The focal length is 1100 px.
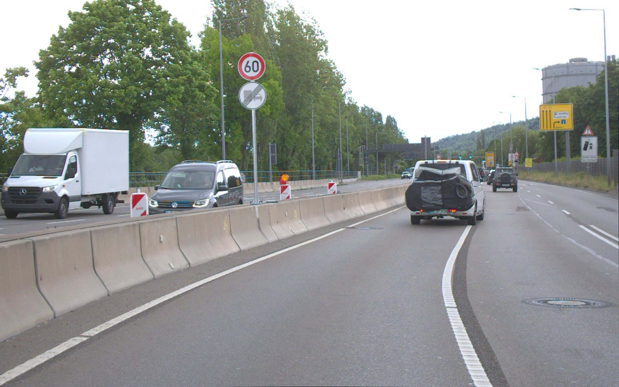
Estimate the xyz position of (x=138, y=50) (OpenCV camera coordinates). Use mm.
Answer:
(-9549, -7779, 62317)

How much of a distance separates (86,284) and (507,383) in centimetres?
575

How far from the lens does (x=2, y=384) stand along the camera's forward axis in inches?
310

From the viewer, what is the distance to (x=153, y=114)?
66.1 metres

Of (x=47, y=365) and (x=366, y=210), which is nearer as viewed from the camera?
(x=47, y=365)

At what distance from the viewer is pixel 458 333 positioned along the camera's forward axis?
10.6 metres

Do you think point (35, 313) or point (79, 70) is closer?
point (35, 313)

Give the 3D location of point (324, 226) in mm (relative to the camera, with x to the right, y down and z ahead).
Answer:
(426, 932, 28395)

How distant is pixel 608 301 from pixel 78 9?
54136 mm

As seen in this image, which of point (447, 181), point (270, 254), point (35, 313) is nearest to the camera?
point (35, 313)

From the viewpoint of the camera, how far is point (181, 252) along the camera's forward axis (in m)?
16.6

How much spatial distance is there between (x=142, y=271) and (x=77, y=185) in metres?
22.7

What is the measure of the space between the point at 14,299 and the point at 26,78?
142 ft

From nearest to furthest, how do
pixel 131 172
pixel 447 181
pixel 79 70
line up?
pixel 447 181 → pixel 131 172 → pixel 79 70

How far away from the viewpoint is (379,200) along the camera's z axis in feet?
132

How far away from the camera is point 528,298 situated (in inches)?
545

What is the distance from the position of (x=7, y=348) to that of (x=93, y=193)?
1127 inches

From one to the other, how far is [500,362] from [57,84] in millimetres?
55670

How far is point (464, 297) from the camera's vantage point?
45.4 ft

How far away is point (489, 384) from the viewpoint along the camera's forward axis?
26.8 feet

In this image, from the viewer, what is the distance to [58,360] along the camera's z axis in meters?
8.90

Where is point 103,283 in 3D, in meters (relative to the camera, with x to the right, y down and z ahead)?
(-2.38, 1.09, 12.91)

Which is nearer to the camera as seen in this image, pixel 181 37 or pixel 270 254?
pixel 270 254
